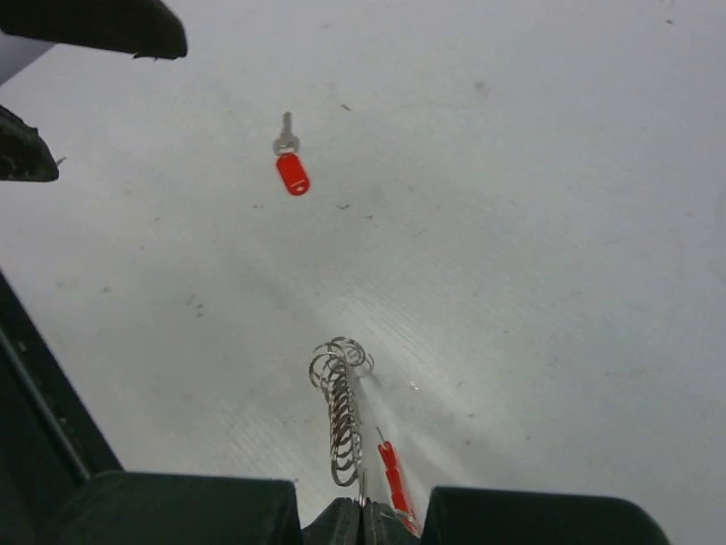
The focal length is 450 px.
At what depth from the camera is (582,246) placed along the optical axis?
1.029ft

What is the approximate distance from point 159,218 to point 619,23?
1.379 ft

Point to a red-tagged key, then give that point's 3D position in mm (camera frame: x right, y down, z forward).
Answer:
(293, 160), at (-56, -92, 374)

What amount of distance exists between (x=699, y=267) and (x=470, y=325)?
157mm

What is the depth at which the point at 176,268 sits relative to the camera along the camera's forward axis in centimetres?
36.4

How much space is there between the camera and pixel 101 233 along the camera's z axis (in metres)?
0.390

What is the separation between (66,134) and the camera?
0.439 m

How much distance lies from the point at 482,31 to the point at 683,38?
15.6cm

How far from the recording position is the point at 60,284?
0.380 m

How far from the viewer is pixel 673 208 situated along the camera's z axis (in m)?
0.311

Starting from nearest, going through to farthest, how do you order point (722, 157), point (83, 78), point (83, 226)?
point (722, 157)
point (83, 226)
point (83, 78)

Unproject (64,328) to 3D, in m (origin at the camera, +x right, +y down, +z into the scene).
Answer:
(-0.245, 0.048, 0.366)

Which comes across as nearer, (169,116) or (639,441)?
(639,441)

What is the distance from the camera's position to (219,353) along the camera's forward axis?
1.099 feet

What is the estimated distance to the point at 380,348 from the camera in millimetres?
315

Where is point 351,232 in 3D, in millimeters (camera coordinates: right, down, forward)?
(-7, -30, 347)

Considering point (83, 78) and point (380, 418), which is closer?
point (380, 418)

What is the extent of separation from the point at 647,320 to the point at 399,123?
0.769 feet
